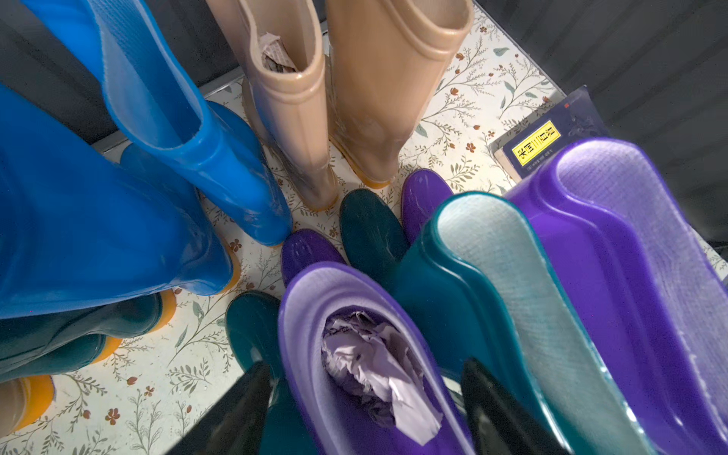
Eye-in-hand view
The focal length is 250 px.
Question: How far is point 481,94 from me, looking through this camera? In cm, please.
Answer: The camera is 45 cm from point 481,94.

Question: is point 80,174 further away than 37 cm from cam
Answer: no

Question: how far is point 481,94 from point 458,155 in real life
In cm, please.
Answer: About 12 cm.

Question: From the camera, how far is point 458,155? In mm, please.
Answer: Close to 418 mm.

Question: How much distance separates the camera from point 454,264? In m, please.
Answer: Roughly 0.10 m.

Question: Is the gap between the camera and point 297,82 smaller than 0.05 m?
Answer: no

